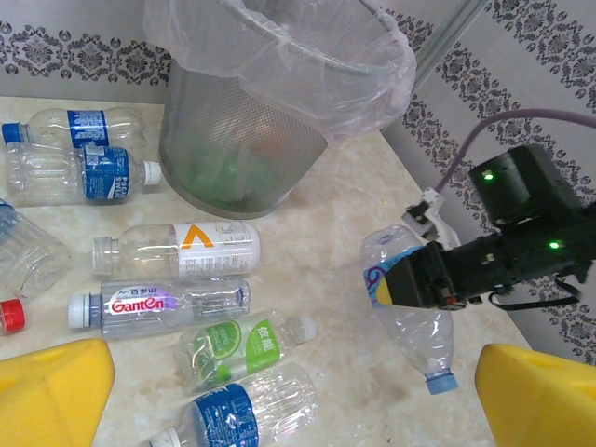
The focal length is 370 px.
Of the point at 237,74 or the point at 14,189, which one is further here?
the point at 14,189

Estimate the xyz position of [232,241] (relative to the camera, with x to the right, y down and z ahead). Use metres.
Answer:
(-0.070, 0.018, 0.431)

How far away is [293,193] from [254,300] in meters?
0.219

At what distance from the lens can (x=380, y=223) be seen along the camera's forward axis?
0.681m

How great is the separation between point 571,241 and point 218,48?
13.37 inches

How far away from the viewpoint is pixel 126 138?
0.484m

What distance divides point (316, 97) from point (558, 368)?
11.97 inches

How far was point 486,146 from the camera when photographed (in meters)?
0.725

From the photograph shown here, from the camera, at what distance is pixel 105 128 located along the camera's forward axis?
1.518ft

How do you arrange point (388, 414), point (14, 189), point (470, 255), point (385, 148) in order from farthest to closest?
point (385, 148), point (388, 414), point (14, 189), point (470, 255)

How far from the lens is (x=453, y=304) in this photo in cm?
37.7

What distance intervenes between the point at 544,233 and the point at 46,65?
0.606 m

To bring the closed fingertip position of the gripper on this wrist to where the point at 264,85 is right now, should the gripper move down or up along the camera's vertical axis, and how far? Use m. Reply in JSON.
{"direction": "up", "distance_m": 0.161}

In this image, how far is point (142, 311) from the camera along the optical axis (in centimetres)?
35.8

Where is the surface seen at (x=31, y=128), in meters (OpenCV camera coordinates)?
(-0.315, -0.118, 0.438)

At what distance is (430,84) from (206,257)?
0.656 meters

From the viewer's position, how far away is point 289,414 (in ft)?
1.190

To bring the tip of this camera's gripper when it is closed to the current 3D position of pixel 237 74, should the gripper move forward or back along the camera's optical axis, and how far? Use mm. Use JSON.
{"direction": "forward", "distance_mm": 238}

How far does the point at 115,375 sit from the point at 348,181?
51.0 centimetres

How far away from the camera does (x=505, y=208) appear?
321mm

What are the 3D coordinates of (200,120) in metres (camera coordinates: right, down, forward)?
(-0.104, -0.120, 0.416)

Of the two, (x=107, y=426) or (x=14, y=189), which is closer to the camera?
(x=107, y=426)

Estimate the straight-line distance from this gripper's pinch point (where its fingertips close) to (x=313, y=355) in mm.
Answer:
398

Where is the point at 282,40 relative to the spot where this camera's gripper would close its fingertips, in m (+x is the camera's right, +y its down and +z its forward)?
(-0.008, -0.188, 0.208)

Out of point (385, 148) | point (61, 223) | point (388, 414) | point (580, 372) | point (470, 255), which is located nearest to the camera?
point (580, 372)

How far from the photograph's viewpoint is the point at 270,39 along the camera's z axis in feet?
0.991

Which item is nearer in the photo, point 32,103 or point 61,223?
point 61,223
